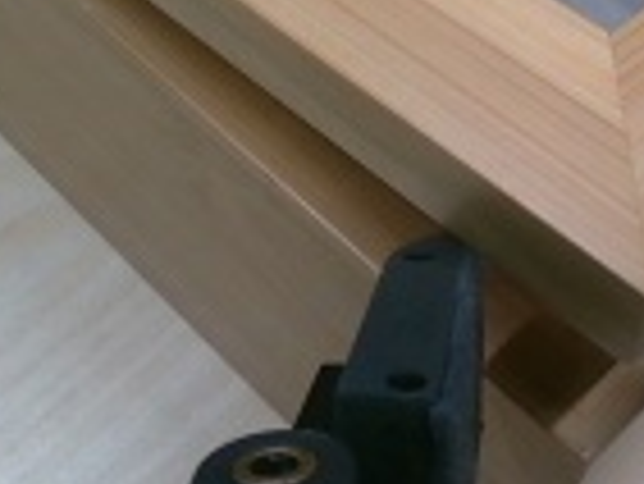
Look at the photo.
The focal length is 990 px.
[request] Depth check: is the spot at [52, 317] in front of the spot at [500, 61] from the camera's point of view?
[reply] no
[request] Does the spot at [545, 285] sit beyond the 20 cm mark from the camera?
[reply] no
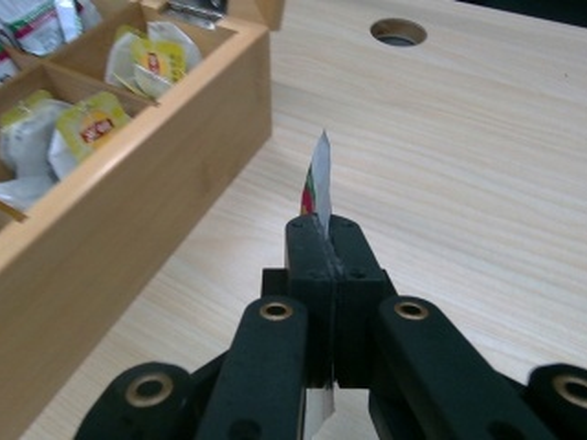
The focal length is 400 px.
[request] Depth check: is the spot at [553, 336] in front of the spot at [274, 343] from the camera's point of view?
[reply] no
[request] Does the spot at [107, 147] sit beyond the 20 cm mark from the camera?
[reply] no
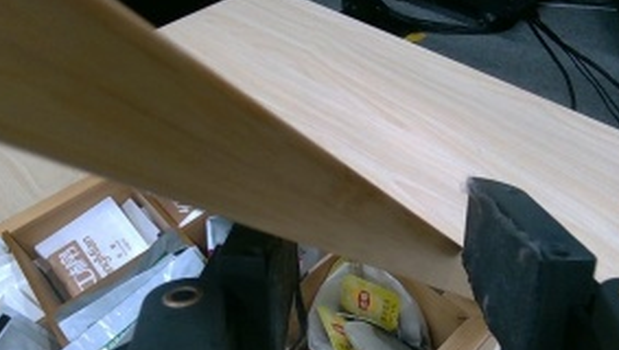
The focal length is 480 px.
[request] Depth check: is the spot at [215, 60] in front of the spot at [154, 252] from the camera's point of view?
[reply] no
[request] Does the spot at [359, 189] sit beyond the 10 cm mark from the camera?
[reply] no
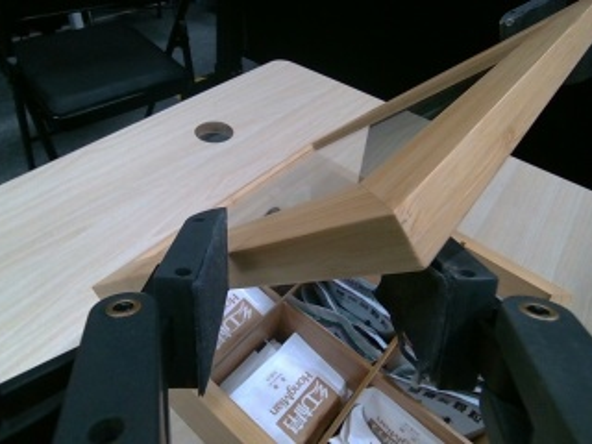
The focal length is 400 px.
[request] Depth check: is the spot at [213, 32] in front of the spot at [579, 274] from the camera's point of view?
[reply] no
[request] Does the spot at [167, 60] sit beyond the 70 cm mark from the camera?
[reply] yes
